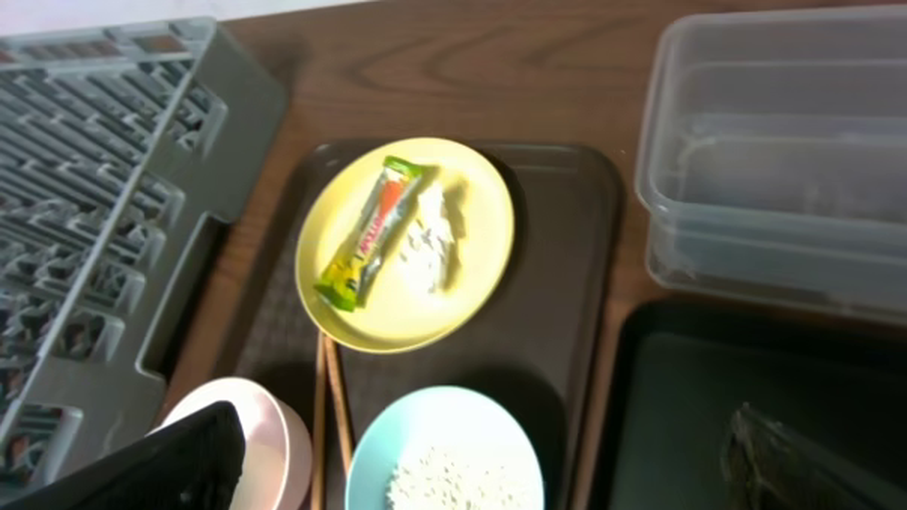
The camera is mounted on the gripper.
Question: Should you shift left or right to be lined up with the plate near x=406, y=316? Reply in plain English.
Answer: To reach the plate near x=406, y=316, the hand has to go left.

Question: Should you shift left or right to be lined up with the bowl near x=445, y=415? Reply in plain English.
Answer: To reach the bowl near x=445, y=415, the hand has to go left.

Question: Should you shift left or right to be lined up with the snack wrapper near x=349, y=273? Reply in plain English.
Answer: To reach the snack wrapper near x=349, y=273, the hand has to go left.

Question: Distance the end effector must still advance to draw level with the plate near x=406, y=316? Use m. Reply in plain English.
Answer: Only counting the approach direction, the plate near x=406, y=316 is forward of the fingertip plane by 0.252 m.

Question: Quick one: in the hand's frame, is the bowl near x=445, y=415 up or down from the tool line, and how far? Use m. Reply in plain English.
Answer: The up/down offset of the bowl near x=445, y=415 from the tool axis, in the end effector's frame, is 0.146 m down.

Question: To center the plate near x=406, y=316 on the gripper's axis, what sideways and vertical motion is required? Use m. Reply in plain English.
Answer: The alignment correction needed for the plate near x=406, y=316 in the gripper frame is 0.055 m left and 0.117 m down.

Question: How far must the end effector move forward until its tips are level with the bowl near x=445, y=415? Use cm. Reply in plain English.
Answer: To be level with the bowl near x=445, y=415, the gripper must still advance 17.5 cm.

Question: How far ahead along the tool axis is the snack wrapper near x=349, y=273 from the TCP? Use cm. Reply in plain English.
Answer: Along the tool axis, the snack wrapper near x=349, y=273 sits beyond the tool tip by 28.5 cm.

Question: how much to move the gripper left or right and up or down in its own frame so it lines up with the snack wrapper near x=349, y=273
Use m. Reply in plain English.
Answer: To line the gripper up with the snack wrapper near x=349, y=273 in its own frame, it should move 0.104 m left and 0.096 m down.

